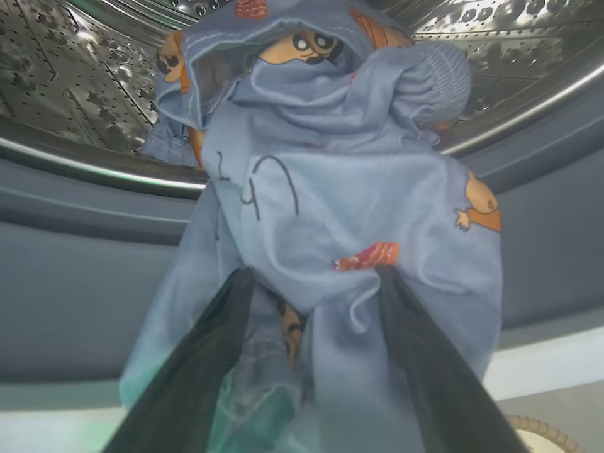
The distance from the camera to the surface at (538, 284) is 0.090 metres.
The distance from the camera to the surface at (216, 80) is 0.127 metres.
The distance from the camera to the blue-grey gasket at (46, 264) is 0.099 metres.
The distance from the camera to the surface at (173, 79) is 0.145 metres.
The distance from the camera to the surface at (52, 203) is 0.110 metres.
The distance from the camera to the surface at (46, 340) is 0.089 metres.
